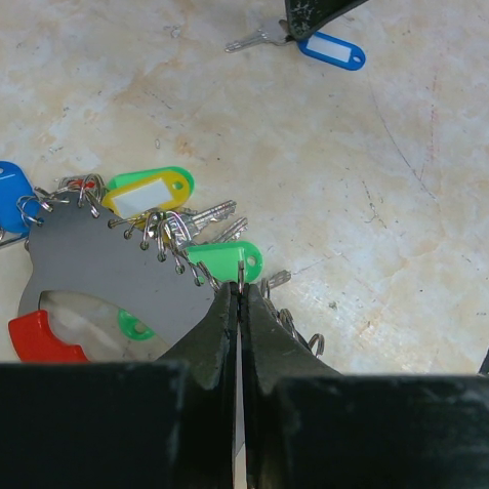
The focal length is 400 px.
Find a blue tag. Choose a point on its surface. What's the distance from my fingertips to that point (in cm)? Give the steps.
Where the fingertips would meet: at (241, 295), depth ~ 14.9 cm
Blue tag: at (323, 47), depth ~ 27.2 cm
Forward = object depth - fingertip depth = 27.2 - 14.9 = 12.3 cm
Right of the fingertips ~ 5.7 cm
Down from the fingertips ~ -15.3 cm
Distance = sqrt(forward**2 + right**2 + down**2) = sqrt(12.3**2 + 5.7**2 + (-15.3)**2) = 20.4 cm
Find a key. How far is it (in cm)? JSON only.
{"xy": [271, 32], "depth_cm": 27.4}
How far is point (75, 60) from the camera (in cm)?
24.7
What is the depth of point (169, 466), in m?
0.033
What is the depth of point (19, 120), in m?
0.229
